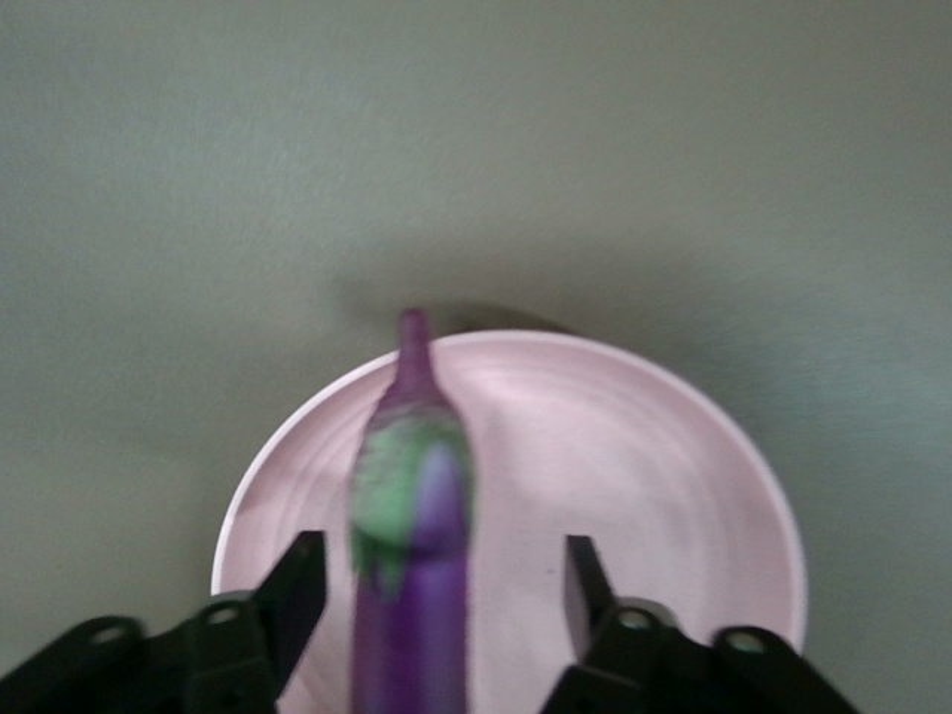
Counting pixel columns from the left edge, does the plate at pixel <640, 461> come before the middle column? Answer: no
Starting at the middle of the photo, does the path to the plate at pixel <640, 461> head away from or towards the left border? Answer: away from
